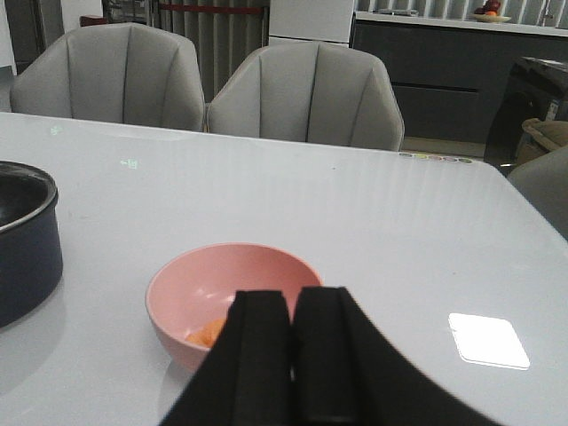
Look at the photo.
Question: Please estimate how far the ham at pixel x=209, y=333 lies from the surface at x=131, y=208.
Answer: Roughly 10.8 inches.

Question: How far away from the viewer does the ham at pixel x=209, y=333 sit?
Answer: Roughly 14.0 inches.

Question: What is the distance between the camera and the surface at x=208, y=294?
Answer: Roughly 15.3 inches.

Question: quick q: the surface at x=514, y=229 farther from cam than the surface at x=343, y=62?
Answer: No.

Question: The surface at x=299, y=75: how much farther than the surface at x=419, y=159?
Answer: Roughly 11.8 inches.

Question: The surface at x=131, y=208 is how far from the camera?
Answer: Roughly 22.5 inches.

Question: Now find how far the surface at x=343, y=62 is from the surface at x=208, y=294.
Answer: Roughly 33.4 inches.

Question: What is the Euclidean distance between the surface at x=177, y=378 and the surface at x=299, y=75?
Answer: Roughly 36.0 inches.

